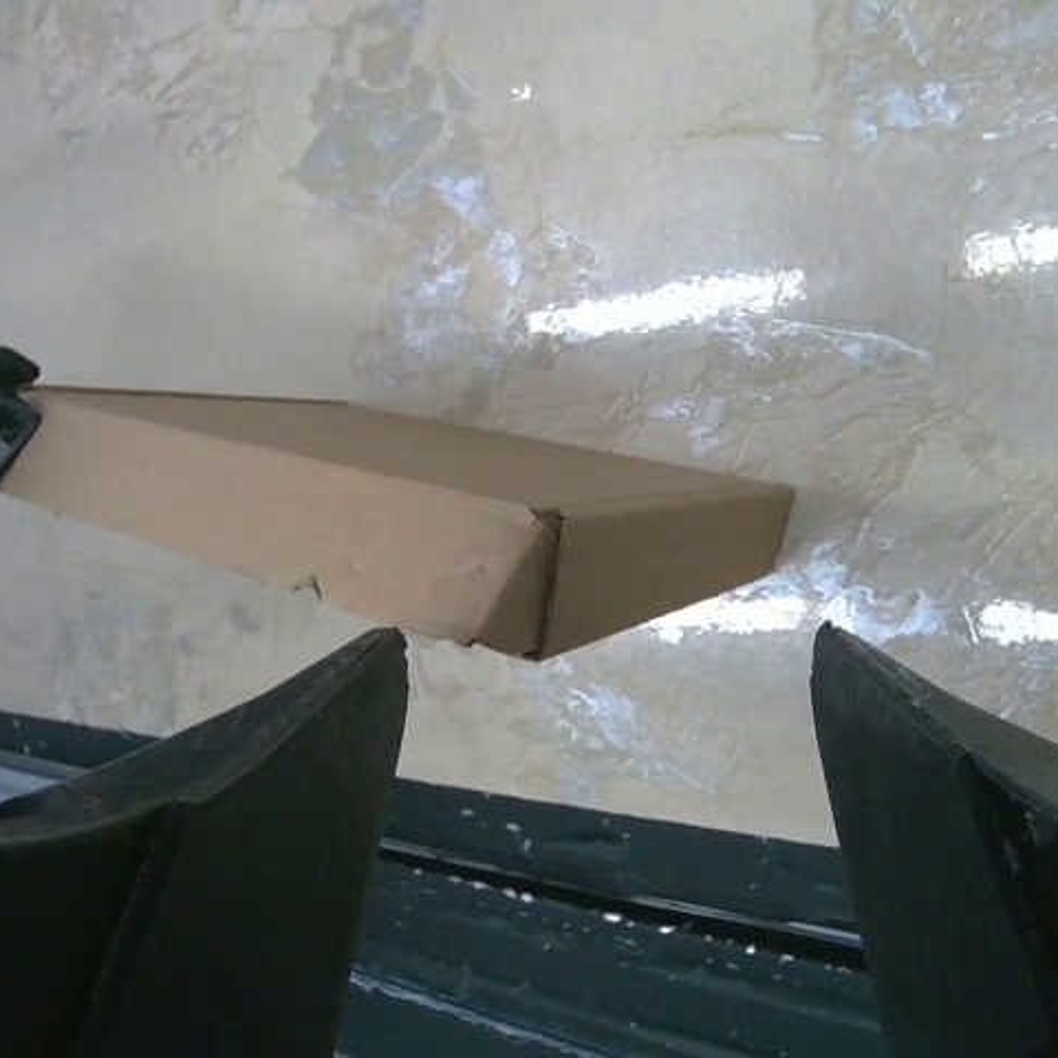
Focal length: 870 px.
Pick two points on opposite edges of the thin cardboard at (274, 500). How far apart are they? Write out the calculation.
Real span ≈ 21.0 cm
Endpoints: (22, 453), (733, 586)
Apparent span = √((733 - 22)² + (586 - 453)²) = 723 px
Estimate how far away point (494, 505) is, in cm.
16.4
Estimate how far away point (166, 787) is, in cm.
8.0
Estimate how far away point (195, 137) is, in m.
0.395
